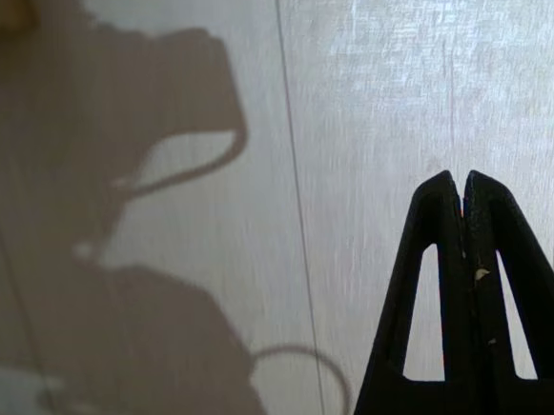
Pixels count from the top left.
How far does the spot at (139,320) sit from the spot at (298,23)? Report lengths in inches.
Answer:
It comes to 10.5in.
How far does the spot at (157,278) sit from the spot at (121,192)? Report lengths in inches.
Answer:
It comes to 2.9in.
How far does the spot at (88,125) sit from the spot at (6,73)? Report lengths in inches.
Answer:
It comes to 2.3in.
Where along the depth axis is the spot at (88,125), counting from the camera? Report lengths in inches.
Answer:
It's roughly 18.6in from the lens.
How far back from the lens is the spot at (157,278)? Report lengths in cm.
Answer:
Its depth is about 51.4cm.
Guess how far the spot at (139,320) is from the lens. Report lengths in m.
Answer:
Roughly 0.526m.
